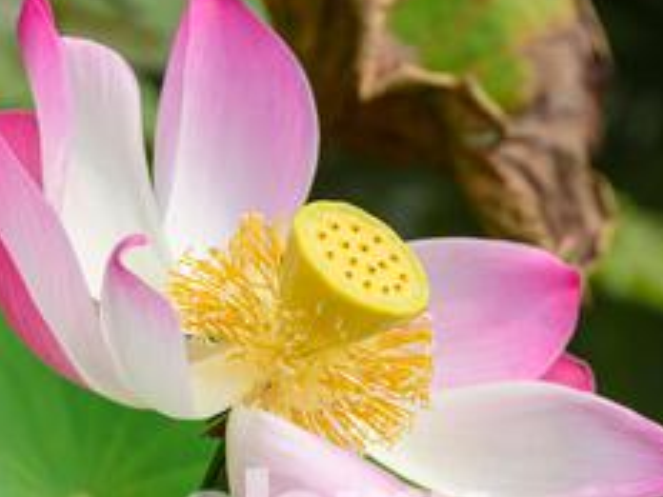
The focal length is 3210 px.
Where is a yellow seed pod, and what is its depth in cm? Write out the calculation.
Pixel: (350, 272)
Edges: (292, 229), (415, 315)
Size in pixels = √((415 - 292)² + (315 - 229)²) = 150 px
True size ≈ 3.2 cm
Depth = focal length × true size / size in pixels = 3210 × 3.2 / 150 = 68.5 cm
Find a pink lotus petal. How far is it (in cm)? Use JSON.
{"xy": [547, 449], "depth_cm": 69.3}
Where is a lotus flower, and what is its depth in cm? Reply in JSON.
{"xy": [324, 355], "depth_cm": 69.5}
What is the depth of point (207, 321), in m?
0.702
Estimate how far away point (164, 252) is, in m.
0.727
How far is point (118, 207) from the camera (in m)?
0.719
